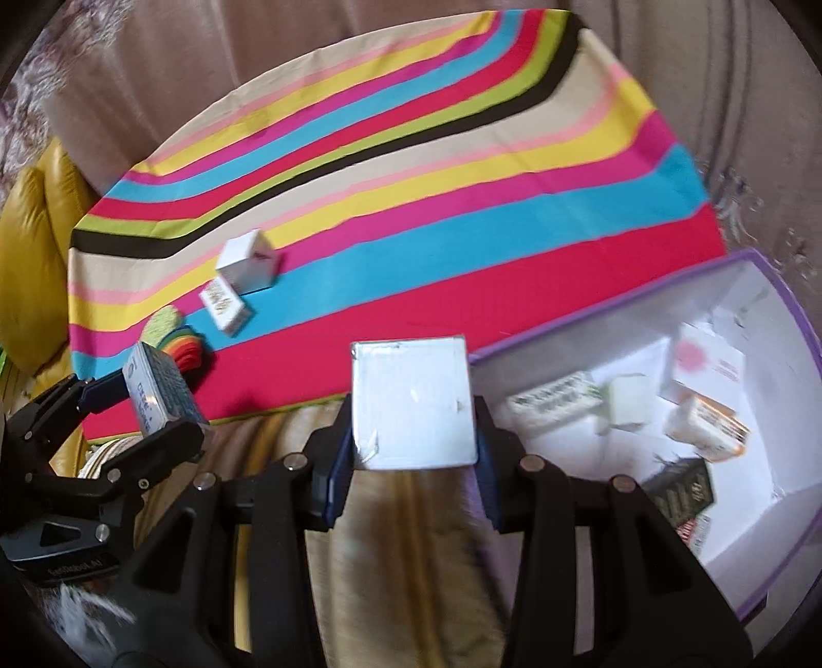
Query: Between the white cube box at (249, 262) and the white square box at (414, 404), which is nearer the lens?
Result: the white square box
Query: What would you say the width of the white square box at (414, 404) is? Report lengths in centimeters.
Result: approximately 3.9 centimeters
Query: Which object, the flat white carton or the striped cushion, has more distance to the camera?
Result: the flat white carton
